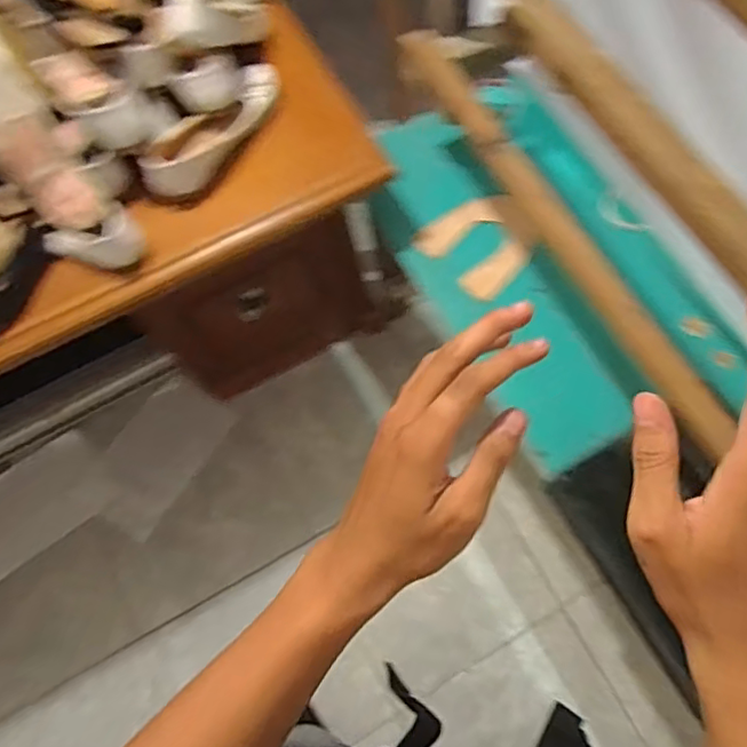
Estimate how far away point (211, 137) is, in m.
0.900
